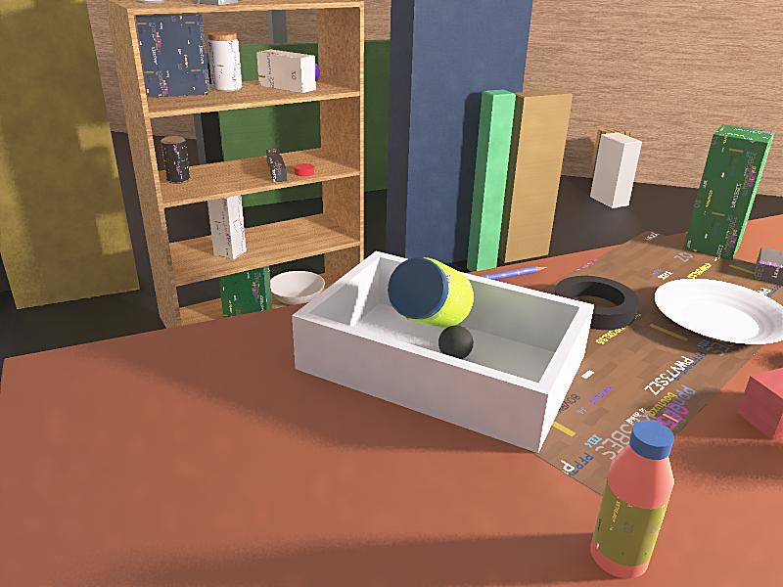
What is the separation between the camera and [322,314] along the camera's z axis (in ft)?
2.576

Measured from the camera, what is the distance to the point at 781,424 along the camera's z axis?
68.5cm

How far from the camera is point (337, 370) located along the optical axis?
75.3 cm

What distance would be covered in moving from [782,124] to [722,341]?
2.885m

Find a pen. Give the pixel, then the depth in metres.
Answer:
[513, 273], 1.005 metres

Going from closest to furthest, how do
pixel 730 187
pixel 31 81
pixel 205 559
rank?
pixel 205 559
pixel 730 187
pixel 31 81

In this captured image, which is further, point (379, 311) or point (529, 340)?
point (379, 311)

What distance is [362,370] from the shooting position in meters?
0.734

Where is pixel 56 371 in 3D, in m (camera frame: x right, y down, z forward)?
(-0.396, 0.092, 0.771)

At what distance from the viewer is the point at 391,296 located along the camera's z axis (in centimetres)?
73.3

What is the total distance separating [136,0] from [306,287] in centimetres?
104.2

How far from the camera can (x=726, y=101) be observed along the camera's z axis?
10.460 ft

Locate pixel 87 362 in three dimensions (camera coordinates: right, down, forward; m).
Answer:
(-0.367, 0.083, 0.788)

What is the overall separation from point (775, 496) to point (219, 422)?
1.832ft

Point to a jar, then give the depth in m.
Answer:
[430,293], 0.716 m

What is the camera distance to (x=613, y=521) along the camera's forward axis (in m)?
0.522

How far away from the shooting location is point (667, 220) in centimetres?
300.8

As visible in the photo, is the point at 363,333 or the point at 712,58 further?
the point at 712,58

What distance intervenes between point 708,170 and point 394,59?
142.7 cm
